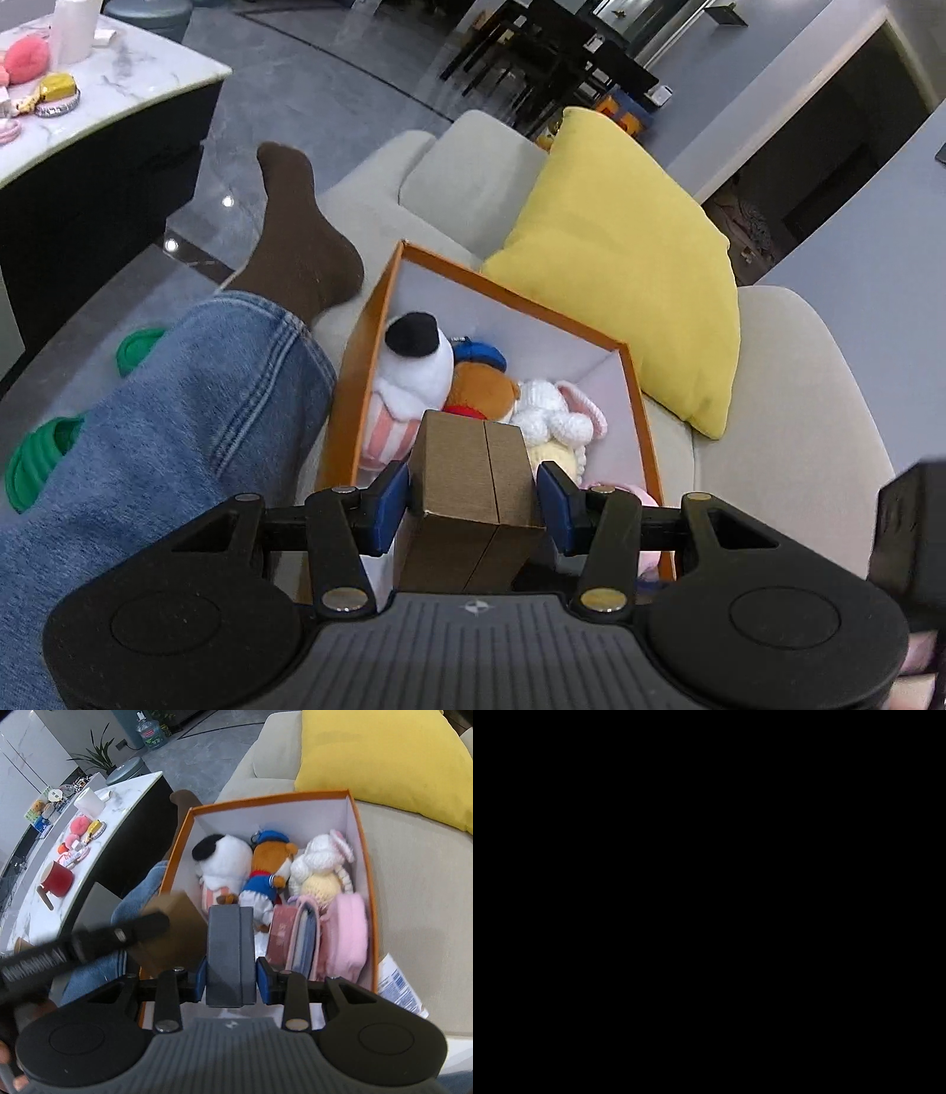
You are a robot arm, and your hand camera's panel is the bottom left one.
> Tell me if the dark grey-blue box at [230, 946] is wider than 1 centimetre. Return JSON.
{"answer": true}
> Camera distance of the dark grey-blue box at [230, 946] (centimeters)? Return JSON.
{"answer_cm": 12.5}
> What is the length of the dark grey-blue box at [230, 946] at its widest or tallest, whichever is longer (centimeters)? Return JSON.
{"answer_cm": 6.2}
